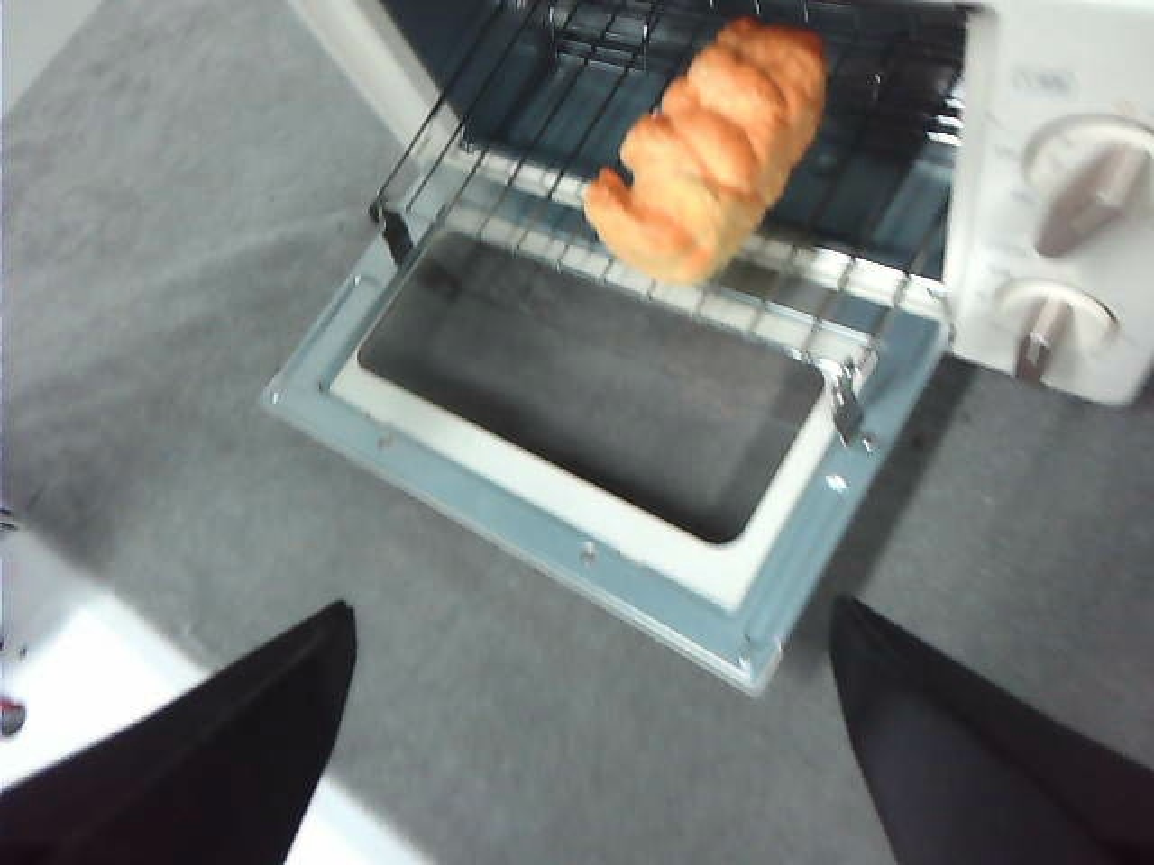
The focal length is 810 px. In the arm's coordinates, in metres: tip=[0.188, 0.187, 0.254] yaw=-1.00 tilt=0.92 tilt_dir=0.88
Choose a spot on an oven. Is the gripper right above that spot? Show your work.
Oven: at (675, 446)
Where the gripper would land: (811, 775)
Error right in the picture ≈ -0.044 m
Error up in the picture ≈ 0.145 m
Picture right, in the arm's axes = (cos(yaw), sin(yaw)) = (cos(-1.00), sin(-1.00)) = (0.540, -0.841)
Picture up, in the arm's axes = (-sin(yaw), cos(yaw)) = (0.841, 0.540)
Move = error right × picture right + error up × picture up = -0.044 × (0.540, -0.841) + 0.145 × (0.841, 0.540) = (0.098, 0.115) m
New position = tip + move = (0.188, 0.187) + (0.098, 0.115) = (0.286, 0.302) m
Length of the move = √(0.098² + 0.115²) = 0.151 m
Lined up (within 0.02 m)? 0.151 ≥ 0.02, so no
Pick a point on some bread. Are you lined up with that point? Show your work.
Bread: at (711, 161)
Where the gripper would land: (811, 775)
Error right in the picture ≈ 0.005 m (as if seen from straight overhead; perspective puts the point's pixel left of the landing spot)
Error up in the picture ≈ 0.199 m
Picture right, in the arm's axes = (cos(yaw), sin(yaw)) = (cos(-1.00), sin(-1.00)) = (0.540, -0.841)
Picture up, in the arm's axes = (-sin(yaw), cos(yaw)) = (0.841, 0.540)
Move = error right × picture right + error up × picture up = 0.005 × (0.540, -0.841) + 0.199 × (0.841, 0.540) = (0.170, 0.103) m
New position = tip + move = (0.188, 0.187) + (0.170, 0.103) = (0.358, 0.290) m
Length of the move = √(0.170² + 0.103²) = 0.199 m
Lined up (within 0.02 m)? 0.199 ≥ 0.02, so no
